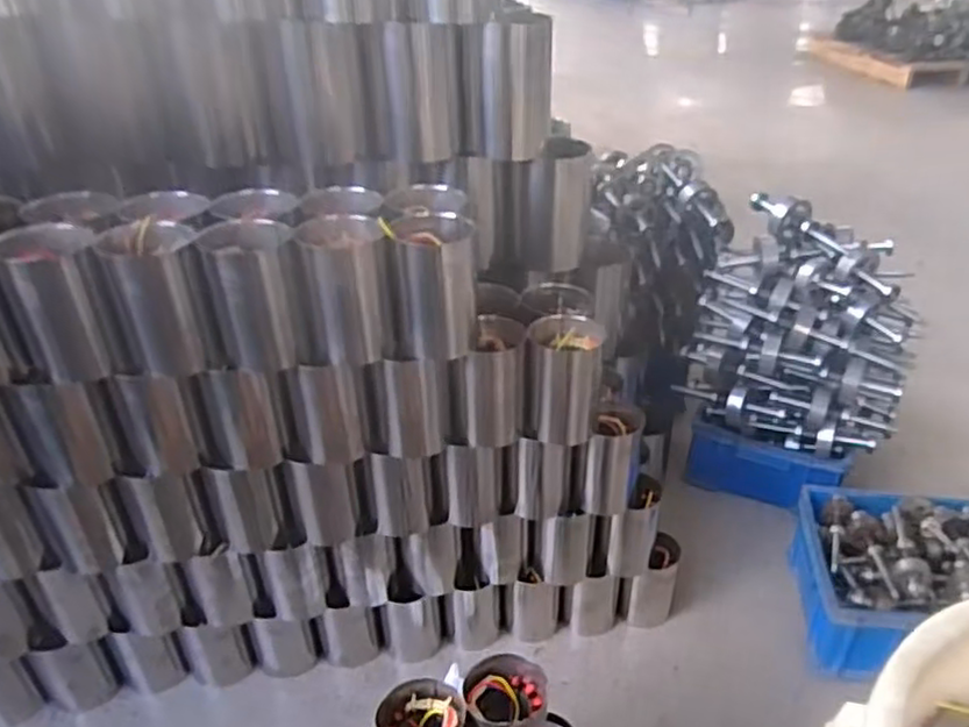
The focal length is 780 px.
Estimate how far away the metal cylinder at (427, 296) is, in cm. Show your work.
Endpoints: (430, 212), (438, 361)
Real size ≈ 16.1 cm
Apparent size = √((438 − 430)² + (361 − 212)²) = 149 px
Distance = focal length × real size / apparent size = 780 × 16.1 / 149 = 84.3 cm
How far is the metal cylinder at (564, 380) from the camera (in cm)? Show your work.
Endpoints: (567, 314), (558, 446)
Real size ≈ 16.5 cm
Apparent size = √((567 − 558)² + (446 − 314)²) = 132 px
Distance = focal length × real size / apparent size = 780 × 16.5 / 132 = 97.5 cm
